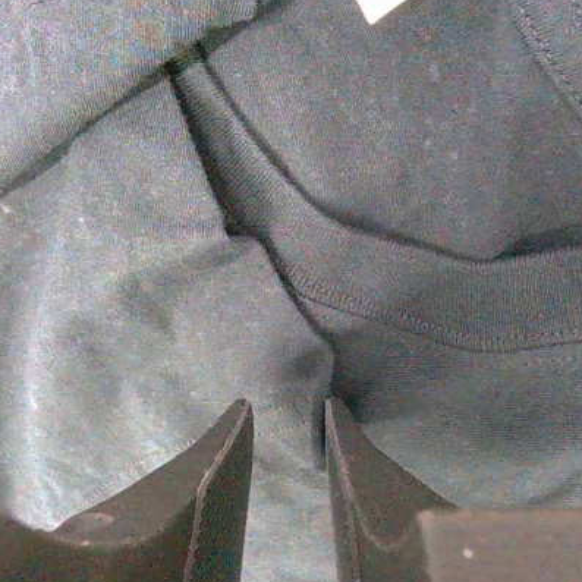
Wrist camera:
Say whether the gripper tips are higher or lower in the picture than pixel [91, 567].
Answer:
Higher.
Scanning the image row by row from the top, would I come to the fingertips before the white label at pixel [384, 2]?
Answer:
No.
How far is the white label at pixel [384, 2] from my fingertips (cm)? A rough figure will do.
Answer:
9 cm.
